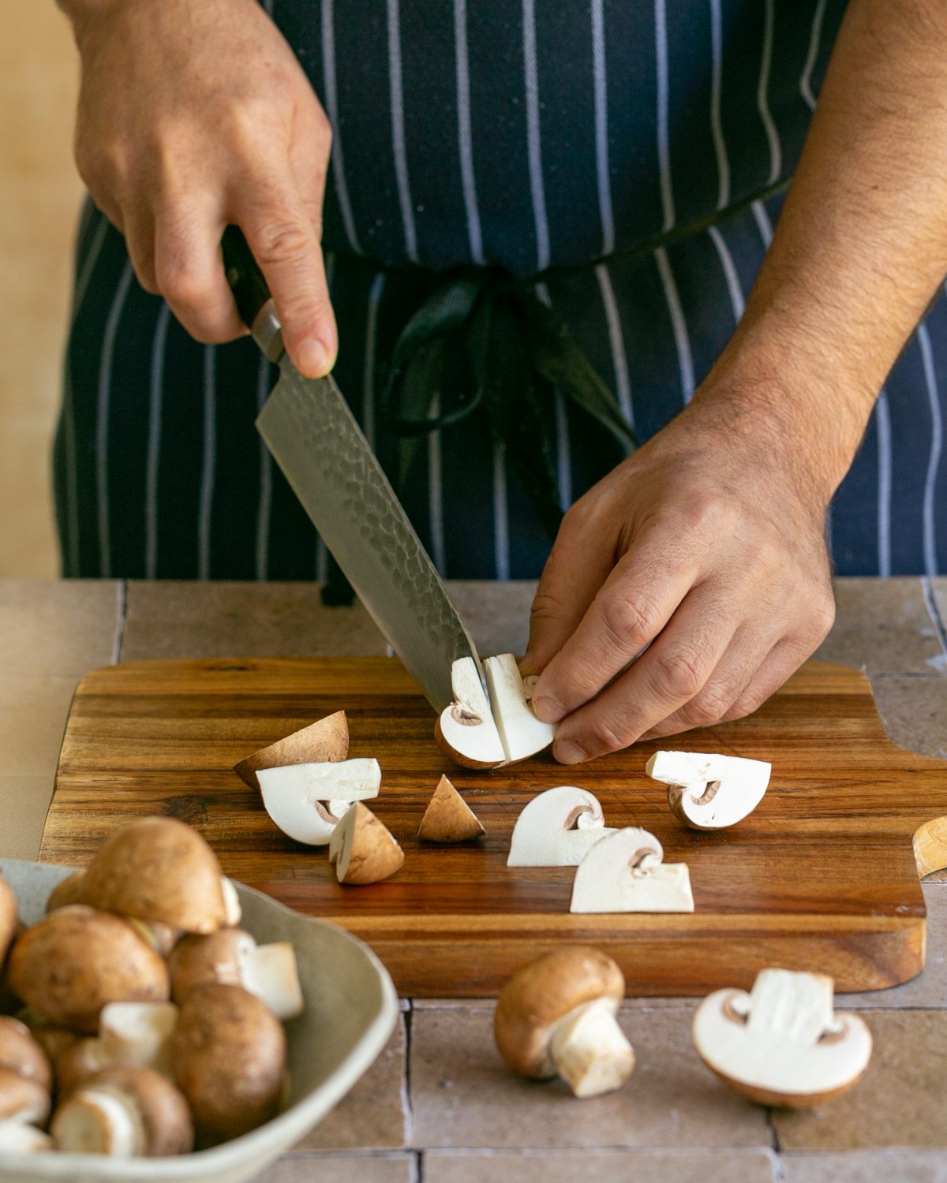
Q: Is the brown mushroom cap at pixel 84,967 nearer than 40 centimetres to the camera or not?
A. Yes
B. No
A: B.
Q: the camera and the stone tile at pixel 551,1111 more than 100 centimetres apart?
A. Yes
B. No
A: B.
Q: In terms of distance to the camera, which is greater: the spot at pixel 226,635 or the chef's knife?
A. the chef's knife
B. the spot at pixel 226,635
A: B.
